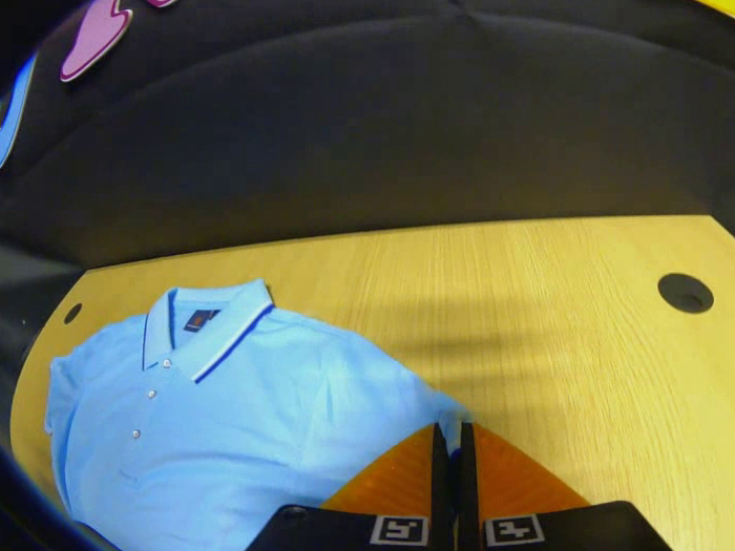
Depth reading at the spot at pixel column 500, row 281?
Around 27.1 centimeters.
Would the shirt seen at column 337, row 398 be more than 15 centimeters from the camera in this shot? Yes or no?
Yes.
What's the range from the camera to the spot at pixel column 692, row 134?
About 17.7 centimeters.
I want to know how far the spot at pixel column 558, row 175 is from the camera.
The spot at pixel column 558, row 175 sits about 26.8 centimeters away.
